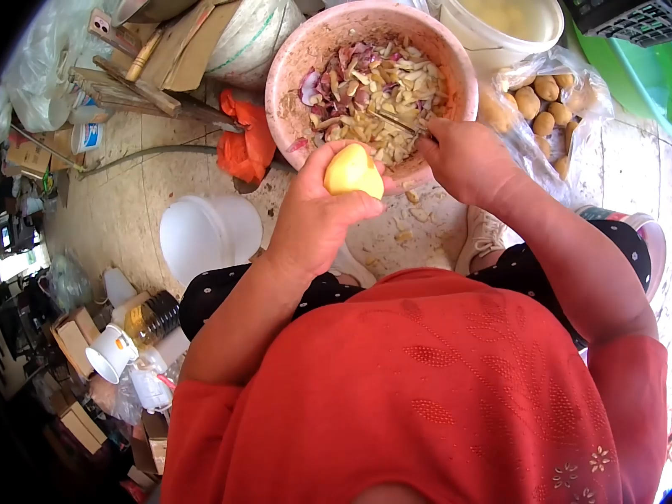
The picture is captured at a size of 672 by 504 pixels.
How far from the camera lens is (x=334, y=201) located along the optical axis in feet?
0.65

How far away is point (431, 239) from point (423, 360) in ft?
1.65

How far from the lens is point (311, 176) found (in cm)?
21.1

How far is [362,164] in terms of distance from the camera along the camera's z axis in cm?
20.7

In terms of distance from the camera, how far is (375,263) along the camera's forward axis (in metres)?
0.66

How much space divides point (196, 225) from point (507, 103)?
0.72 m

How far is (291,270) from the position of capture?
0.21 meters

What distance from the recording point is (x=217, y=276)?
343 mm

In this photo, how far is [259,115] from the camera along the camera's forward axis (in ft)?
1.87

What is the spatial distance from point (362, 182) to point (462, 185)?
0.304ft

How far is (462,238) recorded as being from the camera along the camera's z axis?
0.59 metres

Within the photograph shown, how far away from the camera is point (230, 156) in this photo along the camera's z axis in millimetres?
641

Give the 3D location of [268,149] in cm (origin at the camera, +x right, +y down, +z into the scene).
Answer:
(-17.2, -25.3, 59.8)

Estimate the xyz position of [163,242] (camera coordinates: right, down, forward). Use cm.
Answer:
(-45.5, -2.0, 56.7)

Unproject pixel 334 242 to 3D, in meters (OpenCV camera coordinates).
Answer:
(-0.001, -0.007, 0.205)

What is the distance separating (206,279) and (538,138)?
0.71 meters

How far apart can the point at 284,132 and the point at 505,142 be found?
1.515ft
